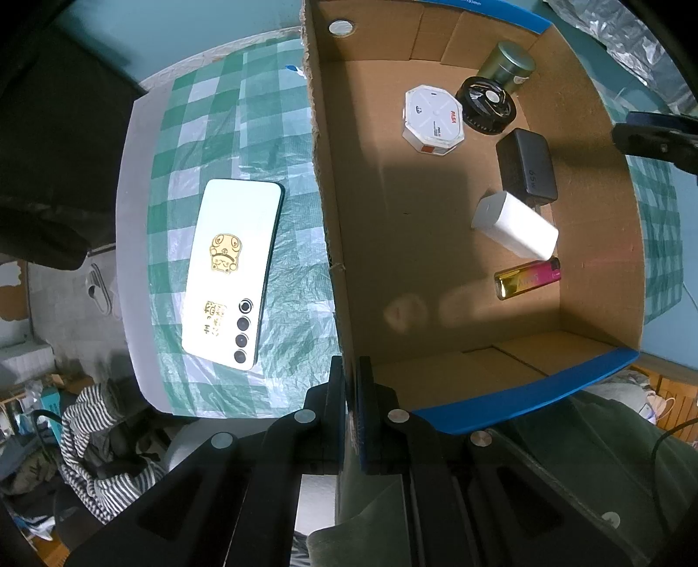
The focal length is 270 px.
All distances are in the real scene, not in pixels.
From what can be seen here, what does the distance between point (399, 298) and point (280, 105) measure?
210 mm

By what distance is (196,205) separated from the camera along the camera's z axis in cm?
20.9

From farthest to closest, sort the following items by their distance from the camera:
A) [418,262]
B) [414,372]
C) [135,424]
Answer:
1. [135,424]
2. [418,262]
3. [414,372]

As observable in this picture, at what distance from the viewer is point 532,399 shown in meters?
0.111

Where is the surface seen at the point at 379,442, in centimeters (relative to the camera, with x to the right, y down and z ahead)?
(1.0, 4.5, 7.2)

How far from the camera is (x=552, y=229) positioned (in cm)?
15.9

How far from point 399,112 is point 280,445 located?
0.257 meters

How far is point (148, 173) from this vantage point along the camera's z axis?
0.205 m

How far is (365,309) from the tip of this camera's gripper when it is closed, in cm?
8.7

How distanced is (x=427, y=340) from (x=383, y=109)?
210 millimetres

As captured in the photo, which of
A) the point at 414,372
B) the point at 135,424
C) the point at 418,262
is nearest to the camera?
the point at 414,372

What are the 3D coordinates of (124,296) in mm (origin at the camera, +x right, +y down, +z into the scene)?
(-239, 4, 214)

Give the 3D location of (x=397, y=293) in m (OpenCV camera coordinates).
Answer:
(0.040, 0.000, 0.213)

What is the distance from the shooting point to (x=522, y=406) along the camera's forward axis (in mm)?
107

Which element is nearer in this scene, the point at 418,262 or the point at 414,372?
the point at 414,372

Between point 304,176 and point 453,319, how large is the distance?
17.4 cm

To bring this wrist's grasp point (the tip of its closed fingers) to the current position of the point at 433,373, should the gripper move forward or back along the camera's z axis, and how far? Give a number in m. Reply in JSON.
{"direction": "forward", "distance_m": 0.049}

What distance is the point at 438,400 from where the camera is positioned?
0.137 metres

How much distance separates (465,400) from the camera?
0.125m

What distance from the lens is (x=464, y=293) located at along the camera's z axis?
0.699ft

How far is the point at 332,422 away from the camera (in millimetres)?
81

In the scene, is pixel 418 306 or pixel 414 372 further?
pixel 418 306

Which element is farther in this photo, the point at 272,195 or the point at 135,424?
the point at 135,424

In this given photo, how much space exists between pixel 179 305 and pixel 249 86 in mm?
231

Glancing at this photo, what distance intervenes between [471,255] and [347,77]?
20.6 cm

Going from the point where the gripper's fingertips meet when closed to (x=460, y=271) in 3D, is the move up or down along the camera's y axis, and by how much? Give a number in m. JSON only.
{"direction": "up", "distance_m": 0.053}

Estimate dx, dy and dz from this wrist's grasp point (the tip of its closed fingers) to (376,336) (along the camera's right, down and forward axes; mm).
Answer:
(24, 0, 84)
